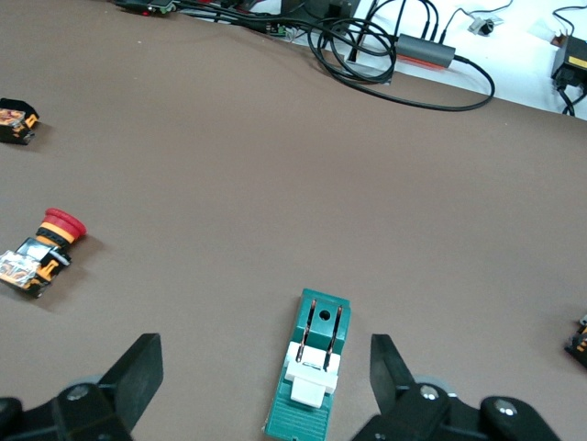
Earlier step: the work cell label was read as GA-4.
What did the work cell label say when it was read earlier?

The work cell label said GA-4.

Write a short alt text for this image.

A green and white device lies between dark gripper fingers on a brown surface, with a red-topped button and black cables farther away.

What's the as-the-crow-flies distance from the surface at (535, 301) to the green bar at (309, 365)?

The surface at (535, 301) and the green bar at (309, 365) sit about 0.251 m from each other.

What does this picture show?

It shows a brownish-gray work surface seen from above a gripper, with a green and white part, a red push button assembly and a bundle of black cables.

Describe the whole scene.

A plain brownish-gray surface holds a green device with a white piece across it near the bottom, and a red-topped button assembly on the left. Small black and orange parts are partly visible at the left and right edges, and tangled black cables lie along the top near a white area. Two dark gripper fingers reach in from the bottom corners.

